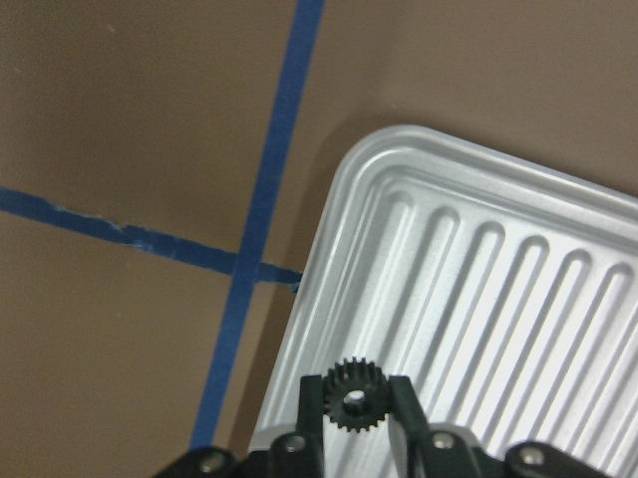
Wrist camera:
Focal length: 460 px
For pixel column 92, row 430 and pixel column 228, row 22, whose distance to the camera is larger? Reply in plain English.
Of pixel column 92, row 430 and pixel column 228, row 22, the more remote from the camera is pixel column 92, row 430.
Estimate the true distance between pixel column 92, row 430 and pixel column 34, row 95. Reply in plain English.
The Euclidean distance from pixel column 92, row 430 to pixel column 34, row 95 measures 15.5 cm.
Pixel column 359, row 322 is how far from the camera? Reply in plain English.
Pixel column 359, row 322 sits 21.0 cm from the camera.
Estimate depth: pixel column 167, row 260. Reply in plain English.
The camera is separated from pixel column 167, row 260 by 20.2 cm.
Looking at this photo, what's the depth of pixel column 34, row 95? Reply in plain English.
Pixel column 34, row 95 has a depth from the camera of 18.5 cm.
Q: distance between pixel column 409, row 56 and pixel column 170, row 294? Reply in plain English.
Between pixel column 409, row 56 and pixel column 170, row 294, the distance is 14.4 cm.
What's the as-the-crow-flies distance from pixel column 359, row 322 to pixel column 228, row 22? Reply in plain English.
The vector from pixel column 359, row 322 to pixel column 228, row 22 has a length of 13.8 cm.
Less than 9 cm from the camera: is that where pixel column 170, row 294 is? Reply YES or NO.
NO
